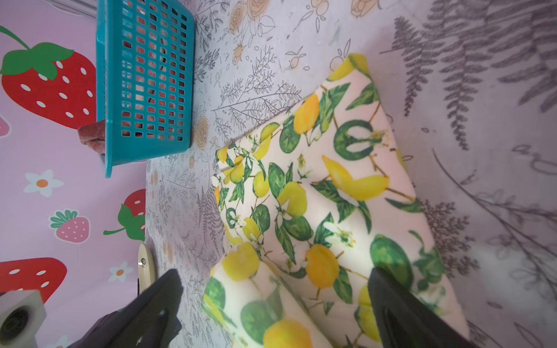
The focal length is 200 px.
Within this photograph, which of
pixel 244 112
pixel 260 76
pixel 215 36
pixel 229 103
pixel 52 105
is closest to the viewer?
pixel 260 76

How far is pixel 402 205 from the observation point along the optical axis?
0.290ft

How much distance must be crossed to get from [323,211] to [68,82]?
0.683 metres

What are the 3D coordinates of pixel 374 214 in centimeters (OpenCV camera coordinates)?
(4.8, 2.1, 9.5)

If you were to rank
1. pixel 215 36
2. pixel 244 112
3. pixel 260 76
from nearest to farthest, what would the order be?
pixel 260 76
pixel 244 112
pixel 215 36

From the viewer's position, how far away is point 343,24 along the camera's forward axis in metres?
0.125

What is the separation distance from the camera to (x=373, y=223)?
9.5 centimetres

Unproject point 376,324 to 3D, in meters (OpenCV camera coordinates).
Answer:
(0.047, 0.066, 0.089)

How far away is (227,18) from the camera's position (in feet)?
0.755

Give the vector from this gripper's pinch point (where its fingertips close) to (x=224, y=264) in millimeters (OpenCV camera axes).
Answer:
(-31, 6, 29)

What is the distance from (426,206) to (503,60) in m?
0.062

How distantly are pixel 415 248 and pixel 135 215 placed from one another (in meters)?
0.732

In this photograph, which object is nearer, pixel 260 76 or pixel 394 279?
pixel 394 279

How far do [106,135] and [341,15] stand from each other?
25.2 cm

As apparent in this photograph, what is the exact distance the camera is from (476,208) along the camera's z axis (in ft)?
0.272

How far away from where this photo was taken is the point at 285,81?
0.535 ft

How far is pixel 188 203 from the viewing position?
323 mm

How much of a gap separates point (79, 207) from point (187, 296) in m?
0.430

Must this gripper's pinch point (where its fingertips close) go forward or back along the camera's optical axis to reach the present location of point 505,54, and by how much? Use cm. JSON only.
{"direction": "back", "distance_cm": 1.8}

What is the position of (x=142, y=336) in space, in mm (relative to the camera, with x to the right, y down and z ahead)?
(-48, 57, 71)

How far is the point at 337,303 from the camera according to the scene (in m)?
0.109

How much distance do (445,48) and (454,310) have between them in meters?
0.106

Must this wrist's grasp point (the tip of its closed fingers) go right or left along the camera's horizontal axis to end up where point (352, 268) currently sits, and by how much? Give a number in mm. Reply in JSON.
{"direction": "right", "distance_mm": 42}

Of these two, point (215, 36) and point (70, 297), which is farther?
point (70, 297)

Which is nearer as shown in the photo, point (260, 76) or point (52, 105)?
point (260, 76)

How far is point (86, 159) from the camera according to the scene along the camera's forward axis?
0.516 meters

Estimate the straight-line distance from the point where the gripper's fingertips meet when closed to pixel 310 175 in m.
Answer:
0.059
